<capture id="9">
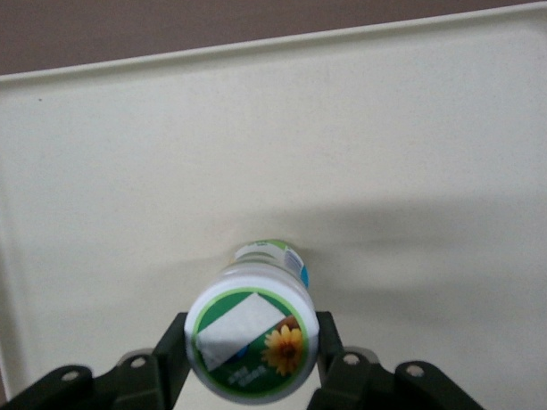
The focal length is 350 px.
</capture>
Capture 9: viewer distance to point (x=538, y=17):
19.5 cm
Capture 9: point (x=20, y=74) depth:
21.7 cm
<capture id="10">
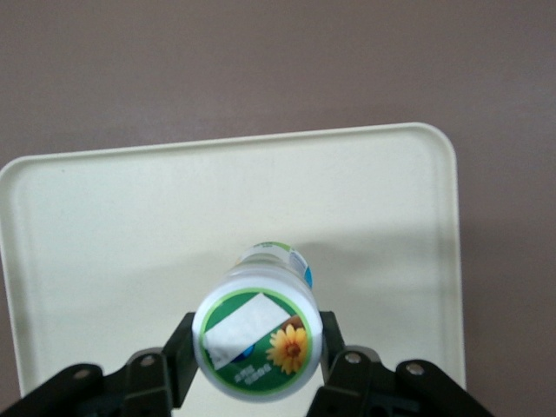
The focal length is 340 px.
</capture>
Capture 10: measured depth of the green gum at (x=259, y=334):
13.6 cm
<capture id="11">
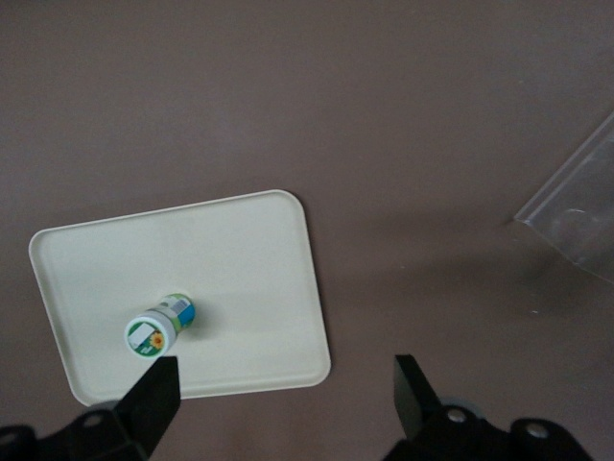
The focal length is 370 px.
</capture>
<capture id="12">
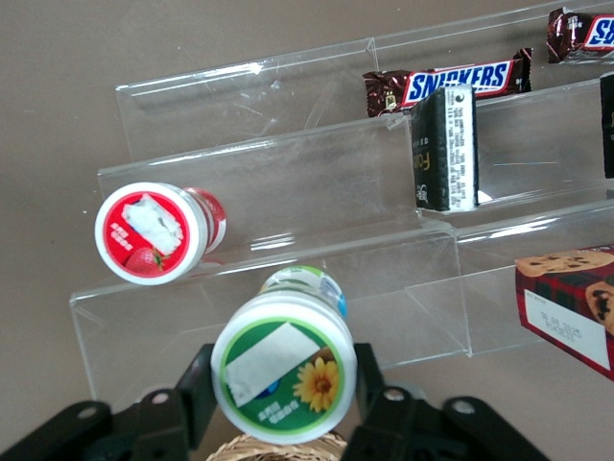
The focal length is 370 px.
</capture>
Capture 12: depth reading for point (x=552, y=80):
35.5 cm
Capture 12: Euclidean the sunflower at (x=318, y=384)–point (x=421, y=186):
16.3 cm
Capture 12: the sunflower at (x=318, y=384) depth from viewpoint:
13.2 cm
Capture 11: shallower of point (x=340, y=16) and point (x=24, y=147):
point (x=340, y=16)
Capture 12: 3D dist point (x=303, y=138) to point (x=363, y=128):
4.7 cm
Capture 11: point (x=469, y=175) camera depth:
44.3 cm
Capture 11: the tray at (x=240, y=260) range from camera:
48.7 cm
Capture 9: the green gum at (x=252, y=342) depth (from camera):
13.6 cm
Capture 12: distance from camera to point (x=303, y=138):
29.0 cm
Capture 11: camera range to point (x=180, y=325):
46.4 cm
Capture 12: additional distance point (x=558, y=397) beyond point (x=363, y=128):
10.2 cm
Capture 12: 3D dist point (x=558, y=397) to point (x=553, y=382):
1.7 cm
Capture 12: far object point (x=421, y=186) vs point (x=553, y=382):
point (x=553, y=382)
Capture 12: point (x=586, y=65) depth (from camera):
35.0 cm
